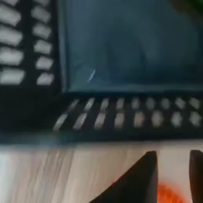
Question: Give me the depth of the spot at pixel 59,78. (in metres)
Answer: 0.132 metres

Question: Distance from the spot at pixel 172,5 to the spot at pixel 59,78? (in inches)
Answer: 2.6 inches

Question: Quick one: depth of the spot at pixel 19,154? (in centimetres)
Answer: 13.8 centimetres

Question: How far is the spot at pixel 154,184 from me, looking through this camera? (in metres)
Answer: 0.078 metres

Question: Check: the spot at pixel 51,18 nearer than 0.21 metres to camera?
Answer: yep

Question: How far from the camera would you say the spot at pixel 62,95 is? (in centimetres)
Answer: 13.2 centimetres

